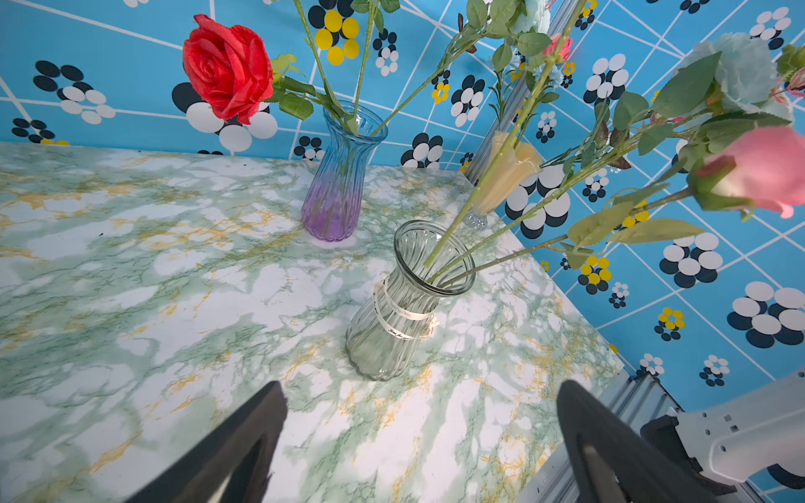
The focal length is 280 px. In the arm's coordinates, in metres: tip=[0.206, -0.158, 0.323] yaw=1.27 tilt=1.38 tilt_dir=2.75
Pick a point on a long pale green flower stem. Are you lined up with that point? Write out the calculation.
Long pale green flower stem: pixel (442, 242)
Where the gripper would land if lowered straight down: below the image
Gap right in the image ≈ 0.074 m
Gap up in the image ≈ 0.203 m
Image right, in the arm's axes = (cos(yaw), sin(yaw)) = (cos(1.27), sin(1.27)) = (0.296, 0.955)
Image up, in the arm's axes = (-sin(yaw), cos(yaw)) = (-0.955, 0.296)
Move = gap right × image right + gap up × image up = 0.074 × (0.296, 0.955) + 0.203 × (-0.955, 0.296) = (-0.172, 0.131) m
New position = tip + move = (0.206, -0.158) + (-0.172, 0.131) = (0.034, -0.027) m
Length of the move = √((-0.172)² + 0.131²) = 0.216 m
Lined up (within 0.02 m)? 0.216 ≥ 0.02, so no
